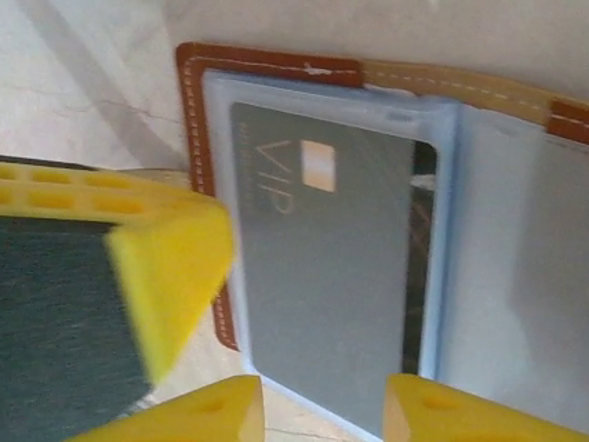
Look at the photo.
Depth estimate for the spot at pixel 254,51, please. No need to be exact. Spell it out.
Five inches.
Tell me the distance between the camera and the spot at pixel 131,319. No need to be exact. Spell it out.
Four inches.
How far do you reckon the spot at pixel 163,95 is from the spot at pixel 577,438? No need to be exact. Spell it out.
Five inches.
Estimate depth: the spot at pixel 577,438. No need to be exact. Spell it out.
Three inches.
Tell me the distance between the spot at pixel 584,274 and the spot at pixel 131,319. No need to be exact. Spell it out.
Three inches.
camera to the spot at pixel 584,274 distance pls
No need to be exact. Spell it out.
Four inches.
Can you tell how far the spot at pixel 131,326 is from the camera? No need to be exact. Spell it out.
Four inches.
